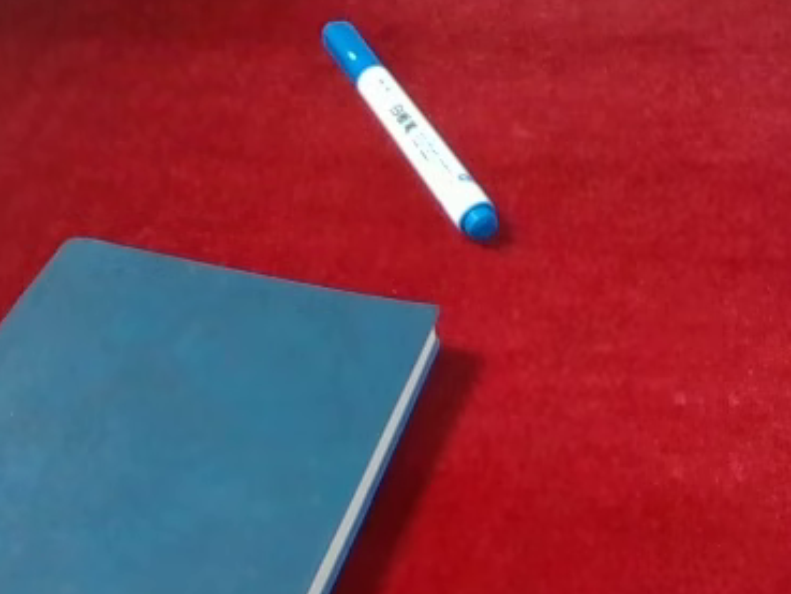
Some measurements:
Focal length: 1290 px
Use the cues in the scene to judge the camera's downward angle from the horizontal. About 46°
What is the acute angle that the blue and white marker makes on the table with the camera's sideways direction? About 65°
